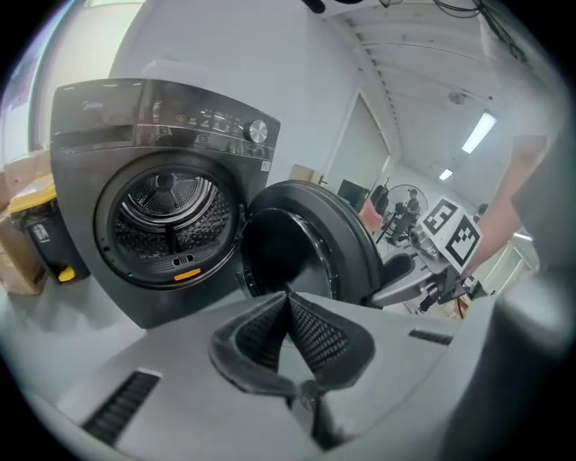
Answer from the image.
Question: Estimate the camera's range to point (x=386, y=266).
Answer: 21cm

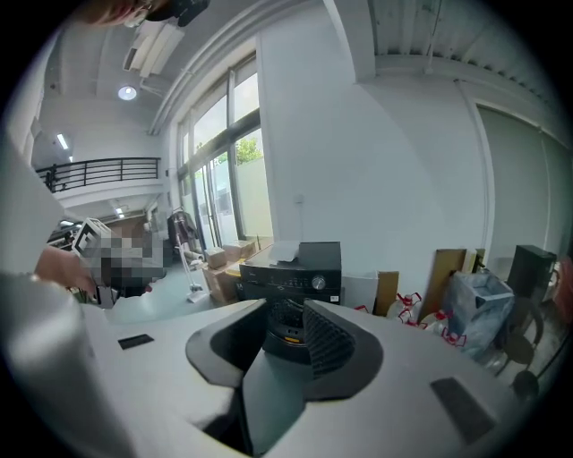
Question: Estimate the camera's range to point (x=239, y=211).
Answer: 232cm

